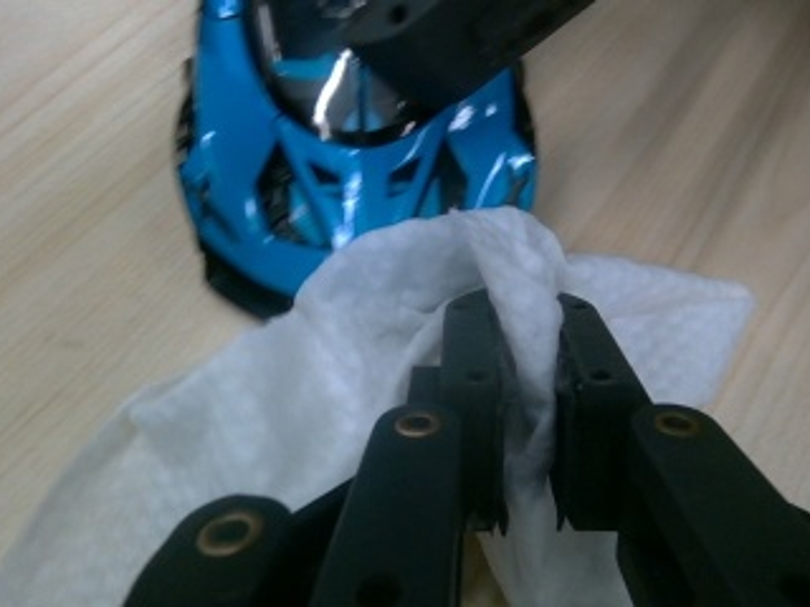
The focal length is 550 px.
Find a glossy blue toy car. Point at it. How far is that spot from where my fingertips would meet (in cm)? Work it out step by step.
Where the fingertips would meet: at (510, 340), depth ≈ 11.4 cm
Glossy blue toy car: at (320, 158), depth ≈ 10.2 cm
Ahead = object depth - fingertip depth = 10.2 - 11.4 = -1.2 cm
Right of the fingertips ≈ -3.6 cm
Down from the fingertips ≈ -3.4 cm
Total distance = √(ahead² + right² + down²) = √((-1.2)² + (-3.6)² + (-3.4)²) = 5.1 cm
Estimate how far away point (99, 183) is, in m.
0.118
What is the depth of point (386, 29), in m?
0.080
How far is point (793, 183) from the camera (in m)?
0.143
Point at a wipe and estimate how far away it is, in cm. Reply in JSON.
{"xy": [251, 428], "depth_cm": 8.7}
